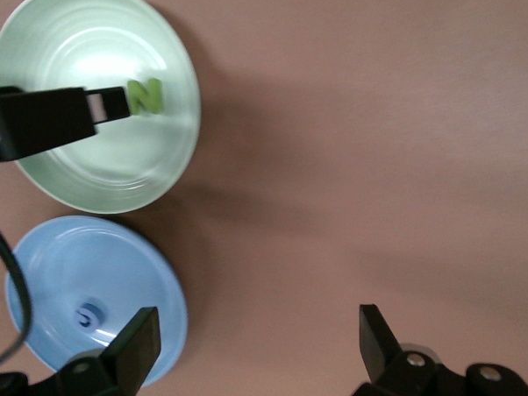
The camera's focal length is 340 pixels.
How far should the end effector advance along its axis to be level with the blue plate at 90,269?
Approx. 7.4 inches.
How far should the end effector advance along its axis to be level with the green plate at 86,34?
Approx. 6.0 inches.
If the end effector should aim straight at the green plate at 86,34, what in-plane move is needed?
6.3 inches left, then 7.0 inches up.
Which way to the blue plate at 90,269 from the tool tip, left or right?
Left.
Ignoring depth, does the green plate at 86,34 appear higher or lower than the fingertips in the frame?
Higher.
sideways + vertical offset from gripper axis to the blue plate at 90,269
7.5 inches left, then 1.9 inches down.
